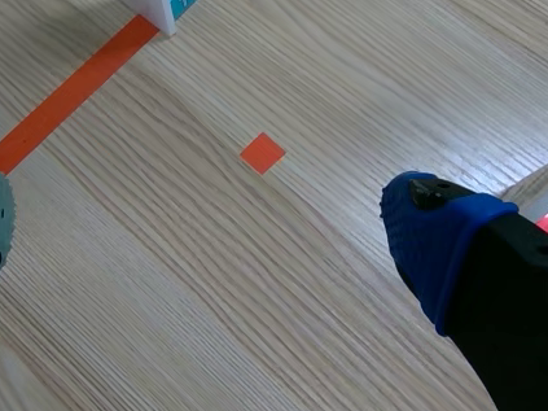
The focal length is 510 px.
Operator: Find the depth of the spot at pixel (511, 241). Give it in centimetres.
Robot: Roughly 8.4 cm.
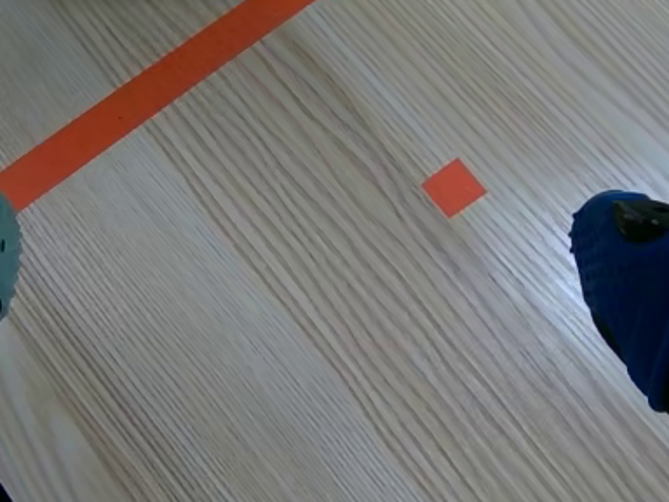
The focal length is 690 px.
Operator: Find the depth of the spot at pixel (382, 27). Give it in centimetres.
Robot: Roughly 29.8 cm.
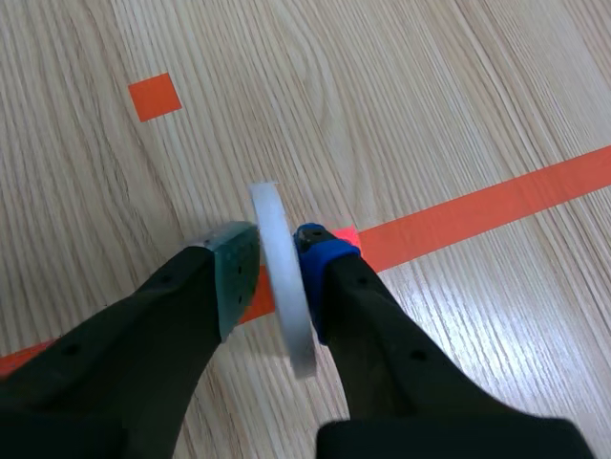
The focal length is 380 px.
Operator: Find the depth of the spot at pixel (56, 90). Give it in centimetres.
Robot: Roughly 16.9 cm.
